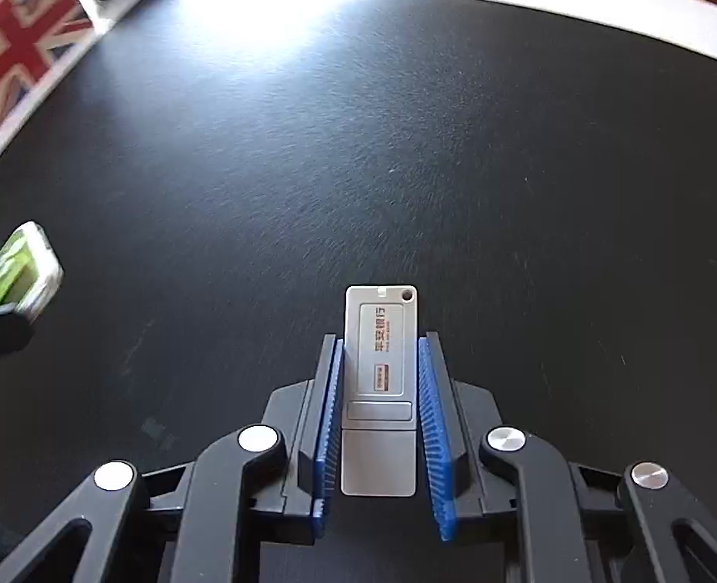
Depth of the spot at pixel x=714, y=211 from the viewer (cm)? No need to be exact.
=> 20
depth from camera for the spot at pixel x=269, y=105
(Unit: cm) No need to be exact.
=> 27
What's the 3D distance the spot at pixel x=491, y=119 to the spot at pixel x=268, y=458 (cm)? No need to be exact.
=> 22
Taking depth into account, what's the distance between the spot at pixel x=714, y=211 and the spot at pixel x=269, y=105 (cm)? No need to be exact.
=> 26
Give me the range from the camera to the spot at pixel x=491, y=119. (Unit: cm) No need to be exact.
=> 24
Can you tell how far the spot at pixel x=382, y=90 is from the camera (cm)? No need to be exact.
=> 26
